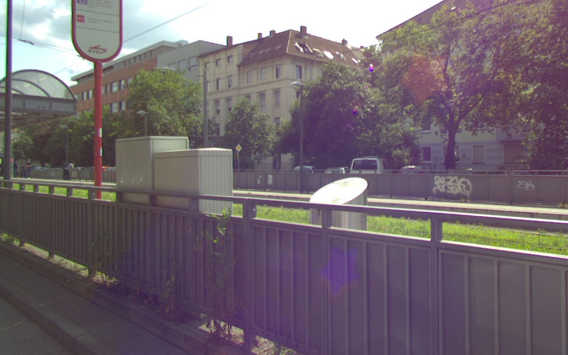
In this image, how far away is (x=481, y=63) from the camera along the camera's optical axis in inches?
1003

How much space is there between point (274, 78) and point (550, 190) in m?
51.4

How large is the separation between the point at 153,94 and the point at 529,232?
4889cm

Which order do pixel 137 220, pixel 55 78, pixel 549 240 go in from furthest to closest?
pixel 137 220
pixel 55 78
pixel 549 240

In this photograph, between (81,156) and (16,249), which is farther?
(81,156)

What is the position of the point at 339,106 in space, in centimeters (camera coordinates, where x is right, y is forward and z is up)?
(391, 3178, 481)

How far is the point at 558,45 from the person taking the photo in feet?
69.2

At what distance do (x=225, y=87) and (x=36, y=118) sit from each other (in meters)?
58.9

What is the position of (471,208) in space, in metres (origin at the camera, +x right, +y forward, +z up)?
(4.77, 11.40, -0.76)

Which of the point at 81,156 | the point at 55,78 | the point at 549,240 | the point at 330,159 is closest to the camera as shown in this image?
the point at 549,240

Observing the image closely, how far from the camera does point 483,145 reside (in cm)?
3912

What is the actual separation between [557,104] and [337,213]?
12.9 meters

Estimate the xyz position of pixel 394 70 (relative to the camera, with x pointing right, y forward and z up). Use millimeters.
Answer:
(6612, 26881, 6221)

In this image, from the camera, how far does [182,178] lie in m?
3.83

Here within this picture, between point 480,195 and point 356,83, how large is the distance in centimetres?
2000

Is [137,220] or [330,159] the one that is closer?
[137,220]

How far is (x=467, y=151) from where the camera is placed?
132ft

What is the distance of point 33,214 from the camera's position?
6856mm

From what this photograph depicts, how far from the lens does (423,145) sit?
4377 centimetres

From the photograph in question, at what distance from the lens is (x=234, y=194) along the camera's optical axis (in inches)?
150

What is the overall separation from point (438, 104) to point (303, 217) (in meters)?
17.2

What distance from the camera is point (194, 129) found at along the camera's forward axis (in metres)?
58.8

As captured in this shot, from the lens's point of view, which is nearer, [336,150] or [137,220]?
[137,220]
